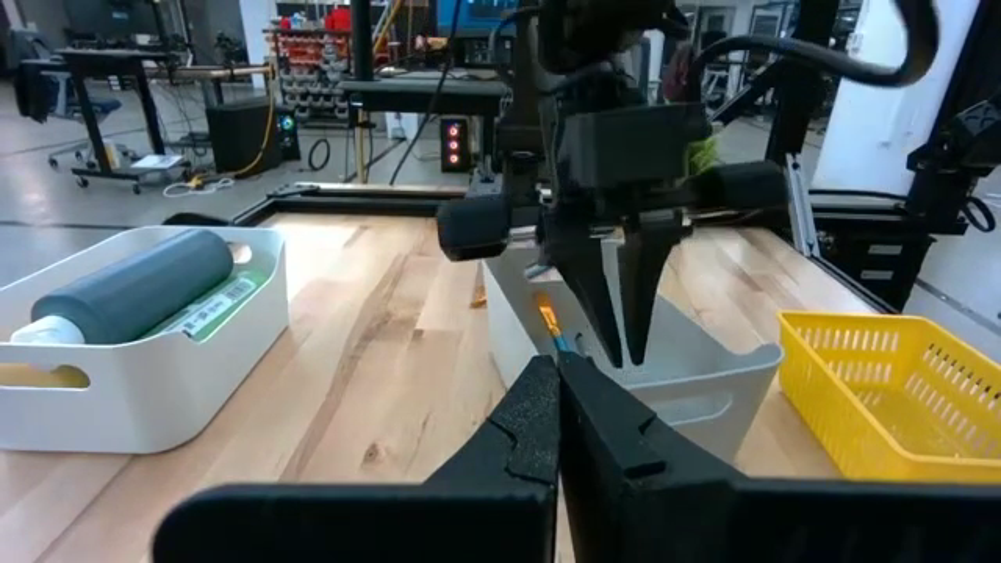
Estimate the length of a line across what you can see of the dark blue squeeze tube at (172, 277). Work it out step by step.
Real span ≈ 12.7 cm
Endpoints: (74, 324), (230, 251)
Span in pixels = √((230 − 74)² + (324 − 251)²) = 172 px
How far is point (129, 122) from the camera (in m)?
3.86
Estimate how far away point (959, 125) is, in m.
0.66
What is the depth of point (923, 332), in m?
0.36
